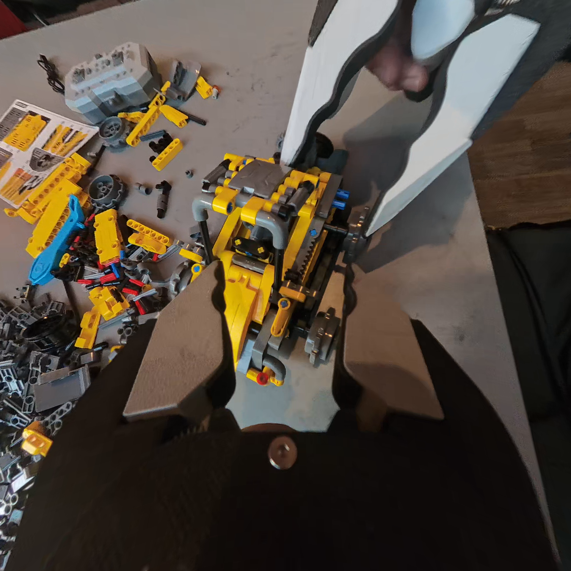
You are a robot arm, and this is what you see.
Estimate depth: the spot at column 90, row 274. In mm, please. 238 millimeters.
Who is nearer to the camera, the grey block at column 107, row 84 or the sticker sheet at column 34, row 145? The grey block.
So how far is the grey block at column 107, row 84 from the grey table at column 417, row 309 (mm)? 383 millimeters.
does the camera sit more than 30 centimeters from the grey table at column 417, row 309 No.
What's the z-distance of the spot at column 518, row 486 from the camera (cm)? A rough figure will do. 5 centimeters.
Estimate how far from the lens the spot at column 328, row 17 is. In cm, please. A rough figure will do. 11 centimeters.
